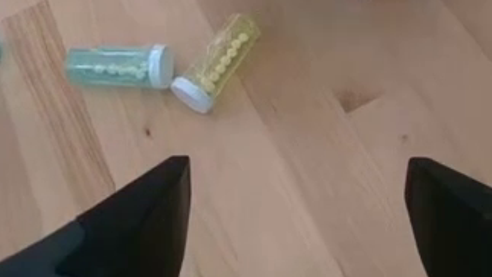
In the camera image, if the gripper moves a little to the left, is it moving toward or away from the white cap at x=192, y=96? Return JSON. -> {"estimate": "toward"}
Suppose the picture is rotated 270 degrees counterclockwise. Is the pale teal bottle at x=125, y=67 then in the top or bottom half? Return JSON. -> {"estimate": "top"}
